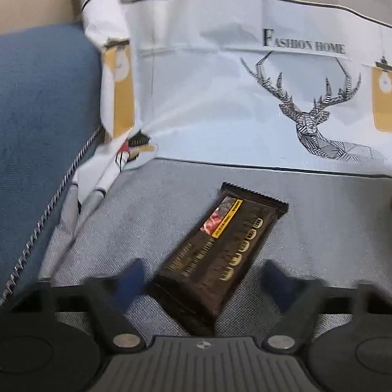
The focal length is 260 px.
1. Could you estimate how far the deer-printed cloth at (283, 88) is from the camera?
0.342 m
2. When you look at this picture and think about how far things are from the camera, which would you say is nearer, the spot at (316, 355) or the blue cushion at (1, 124)?
The spot at (316, 355)
3. Can you tell how far the spot at (216, 267) is from the camera?
0.148 m
4. does the spot at (243, 202) sit further than 0.48 m away from the lens
No
5. Distance of the dark brown snack bar at (222, 244) from the lens?
0.163 m
6. Tell which is farther away: the spot at (167, 295) or the spot at (108, 327).
The spot at (167, 295)
7. Report the depth value at the grey fabric seat at (325, 220).
0.197 m
8. What's the range from the camera to the spot at (61, 252)?
0.168 m
